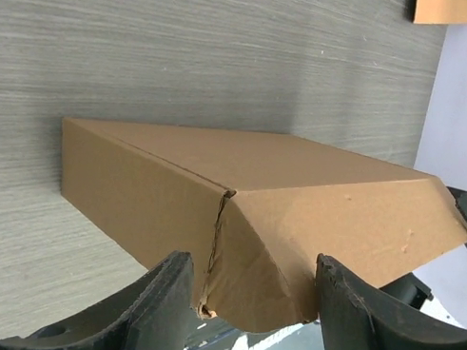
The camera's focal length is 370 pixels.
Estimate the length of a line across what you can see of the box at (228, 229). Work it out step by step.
Real size ≈ 25.2 cm
Edge pixels: (90, 219), (454, 247)
Size in the image = √((454 - 90)² + (247 - 219)²) = 365 px
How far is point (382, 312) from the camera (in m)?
0.084
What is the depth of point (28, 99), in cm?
24.8
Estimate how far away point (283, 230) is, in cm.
15.8
